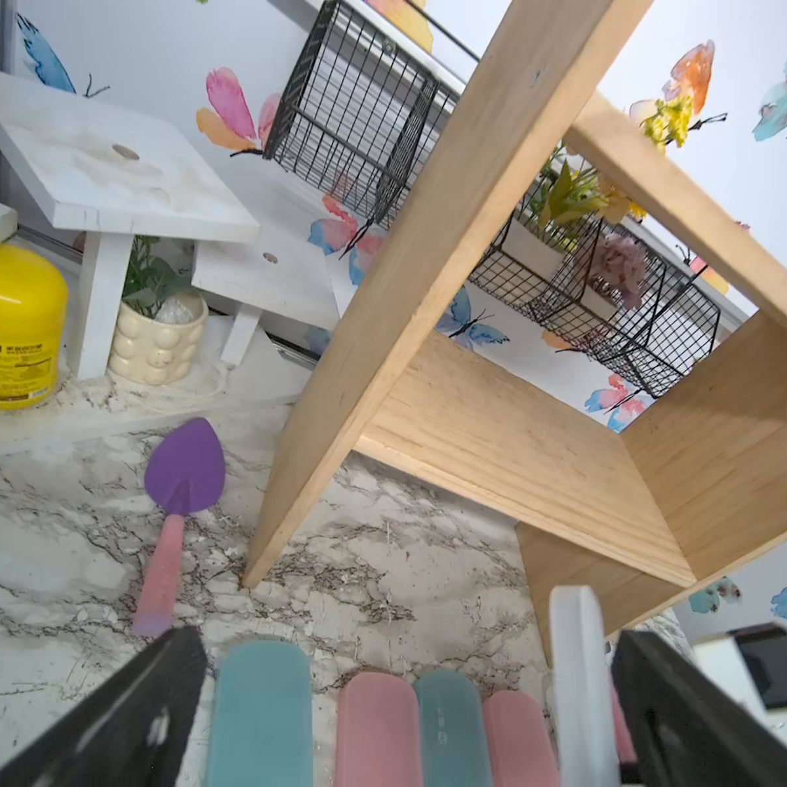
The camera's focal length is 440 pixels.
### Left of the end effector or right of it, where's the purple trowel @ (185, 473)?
left

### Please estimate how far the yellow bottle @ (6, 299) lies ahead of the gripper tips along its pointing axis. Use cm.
25.5 cm

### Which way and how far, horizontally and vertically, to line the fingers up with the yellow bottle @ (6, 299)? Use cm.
left 29.2 cm and up 0.6 cm

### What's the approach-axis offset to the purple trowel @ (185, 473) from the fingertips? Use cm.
30.0 cm

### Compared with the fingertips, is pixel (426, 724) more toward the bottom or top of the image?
bottom

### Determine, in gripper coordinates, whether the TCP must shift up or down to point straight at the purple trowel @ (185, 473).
down

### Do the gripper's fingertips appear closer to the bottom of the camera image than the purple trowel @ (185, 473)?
yes

